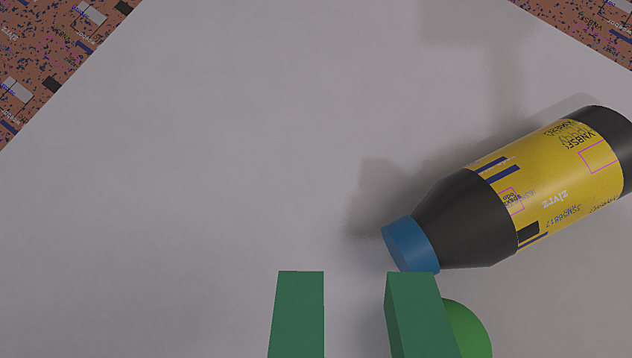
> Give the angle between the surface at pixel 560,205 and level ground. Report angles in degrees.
31
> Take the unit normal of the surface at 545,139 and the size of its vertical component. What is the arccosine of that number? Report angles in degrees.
46
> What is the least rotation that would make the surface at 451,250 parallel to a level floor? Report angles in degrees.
36
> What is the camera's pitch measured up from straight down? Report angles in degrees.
14
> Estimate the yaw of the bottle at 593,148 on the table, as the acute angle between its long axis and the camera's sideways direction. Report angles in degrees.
26
